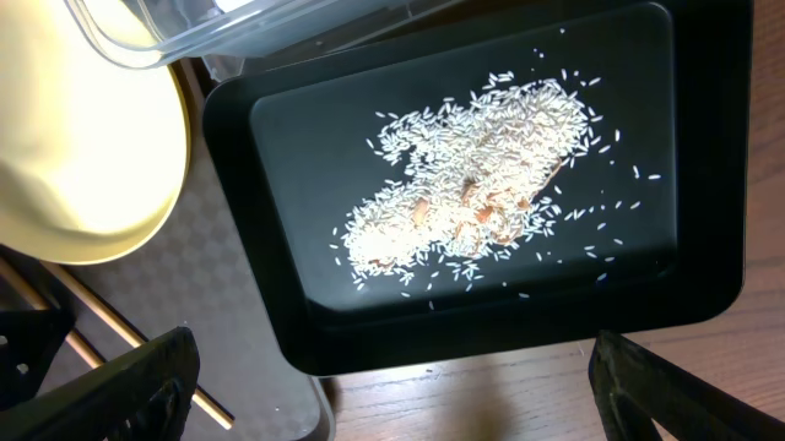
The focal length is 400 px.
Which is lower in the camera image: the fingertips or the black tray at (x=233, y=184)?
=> The fingertips
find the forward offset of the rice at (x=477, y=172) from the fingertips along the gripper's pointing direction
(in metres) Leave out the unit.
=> 0.161
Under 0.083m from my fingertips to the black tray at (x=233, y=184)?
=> Nope
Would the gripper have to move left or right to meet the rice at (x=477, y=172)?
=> right
